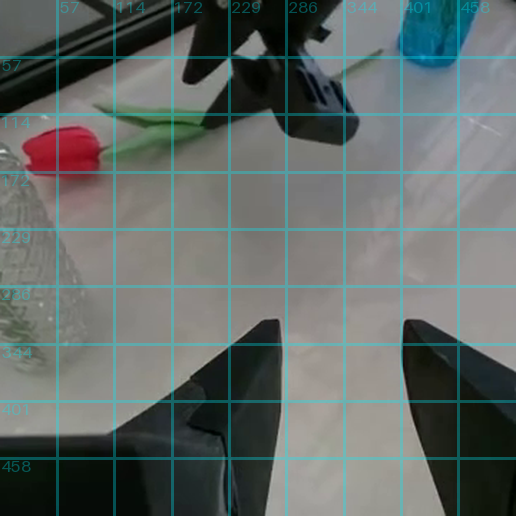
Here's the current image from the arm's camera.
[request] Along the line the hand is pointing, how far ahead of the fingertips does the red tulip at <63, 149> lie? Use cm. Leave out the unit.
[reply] 21.6
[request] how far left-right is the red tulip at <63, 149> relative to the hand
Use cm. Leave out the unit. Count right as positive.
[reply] -16.7
